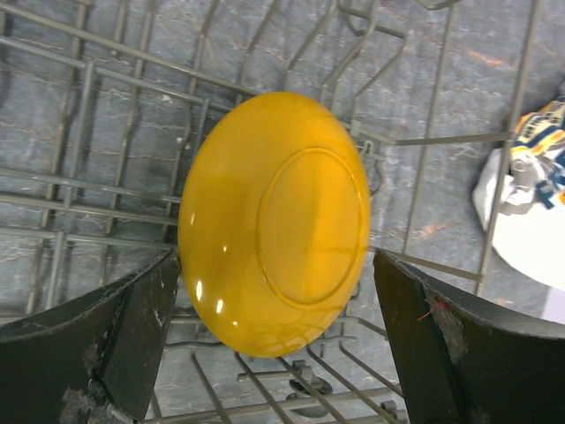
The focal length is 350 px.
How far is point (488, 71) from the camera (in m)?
0.331
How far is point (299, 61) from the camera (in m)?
0.231
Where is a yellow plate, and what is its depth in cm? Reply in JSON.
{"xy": [274, 221], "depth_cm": 15.7}
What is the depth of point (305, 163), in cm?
16.3
